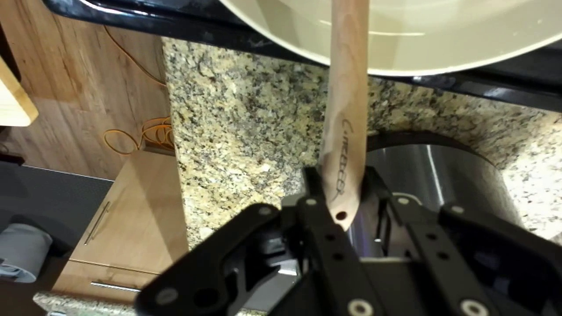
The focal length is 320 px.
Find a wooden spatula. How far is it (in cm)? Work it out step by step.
Pixel: (344, 146)
Edges: (325, 112), (366, 115)
Size in pixels = sqrt((366 - 325)**2 + (115 - 112)**2) = 41 px
True size ~ 2.0 cm
Depth = focal length * true size / size in pixels = 320 * 2.0 / 41 = 15.6 cm
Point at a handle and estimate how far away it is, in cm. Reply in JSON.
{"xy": [104, 211], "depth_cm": 137.9}
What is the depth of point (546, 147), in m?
0.386
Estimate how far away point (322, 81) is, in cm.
35.0
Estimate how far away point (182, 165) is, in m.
0.482
